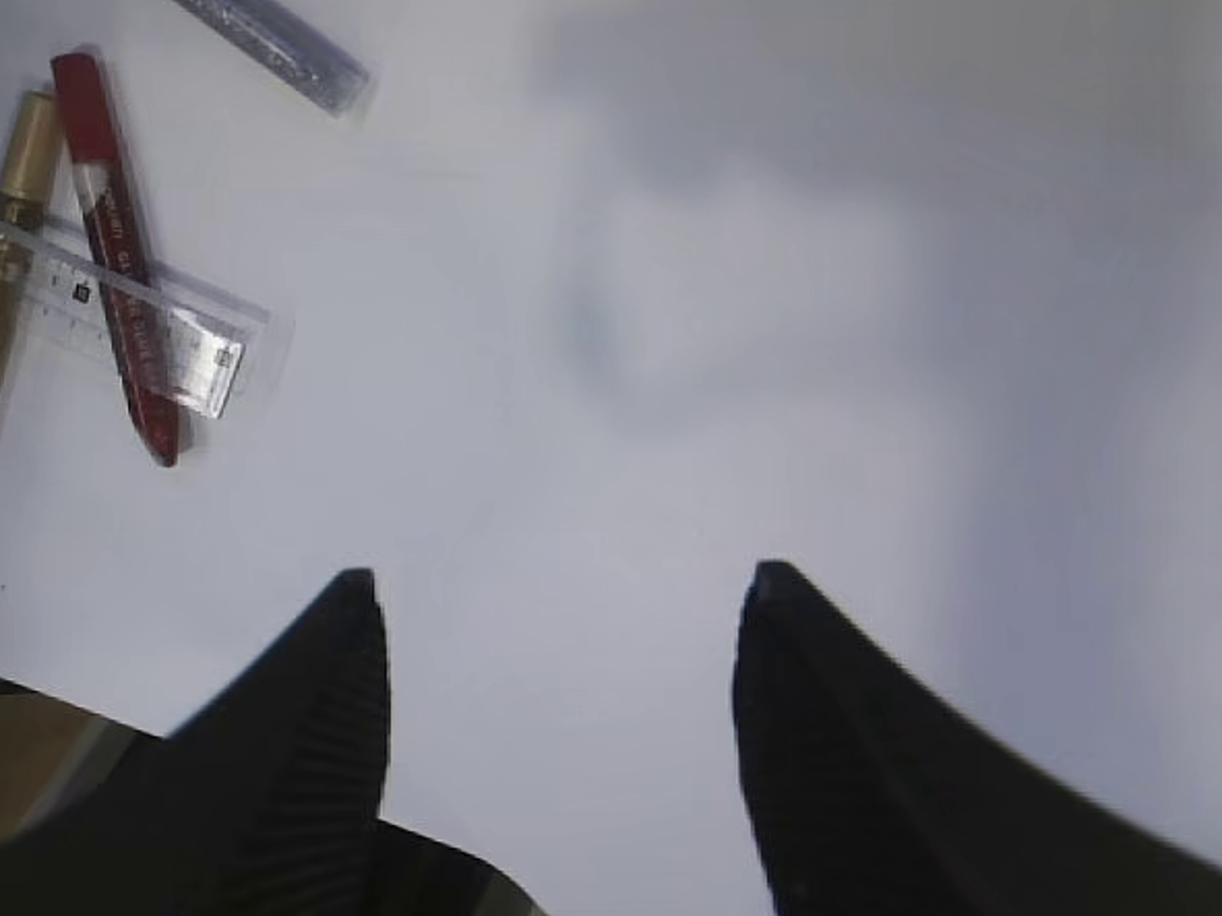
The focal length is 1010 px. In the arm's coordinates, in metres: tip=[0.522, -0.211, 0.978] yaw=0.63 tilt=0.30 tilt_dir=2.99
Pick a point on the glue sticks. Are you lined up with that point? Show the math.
Glue sticks: pixel (116, 242)
Where the gripper would land: (679, 335)
Gap right in the image ≈ -0.174 m
Gap up in the image ≈ 0.026 m
Image right, in the arm's axes = (cos(yaw), sin(yaw)) = (cos(0.63), sin(0.63)) = (0.808, 0.589)
Image up, in the arm's axes = (-sin(yaw), cos(yaw)) = (-0.589, 0.808)
Move = gap right * image right + gap up * image up = -0.174 * (0.808, 0.589) + 0.026 * (-0.589, 0.808) = (-0.156, -0.081) m
Goal = tip + move = (0.522, -0.211) + (-0.156, -0.081) = (0.366, -0.292) m
Distance to move = sqrt((-0.156)^2 + (-0.081)^2) = 0.176 m
Lined up (within 0.02 m)? 0.176 >= 0.02, so no
